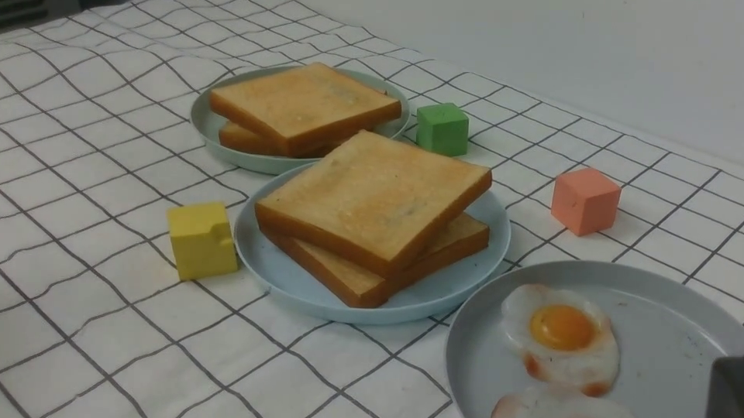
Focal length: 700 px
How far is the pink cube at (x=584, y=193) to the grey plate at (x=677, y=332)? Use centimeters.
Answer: About 12.4 centimeters.
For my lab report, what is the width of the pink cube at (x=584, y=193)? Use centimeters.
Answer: Probably around 4.8 centimeters.
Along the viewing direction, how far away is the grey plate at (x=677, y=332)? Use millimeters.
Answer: I'd say 442 millimeters.
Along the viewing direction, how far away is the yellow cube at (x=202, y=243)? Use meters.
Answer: The camera is 0.443 meters from the yellow cube at (x=202, y=243).
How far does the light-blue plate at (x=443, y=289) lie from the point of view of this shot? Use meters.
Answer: I'd estimate 0.461 meters.
